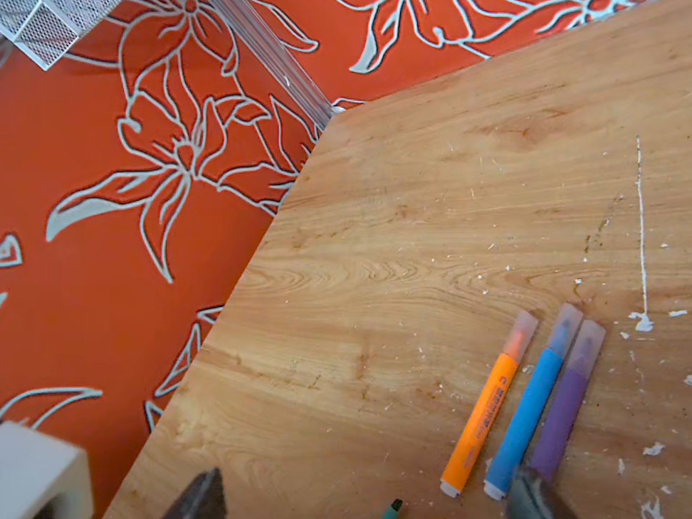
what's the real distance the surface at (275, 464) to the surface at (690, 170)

426 mm

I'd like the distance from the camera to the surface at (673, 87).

400 mm

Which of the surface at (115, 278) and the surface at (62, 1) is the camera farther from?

the surface at (115, 278)

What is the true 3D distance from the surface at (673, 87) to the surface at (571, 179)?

115 mm

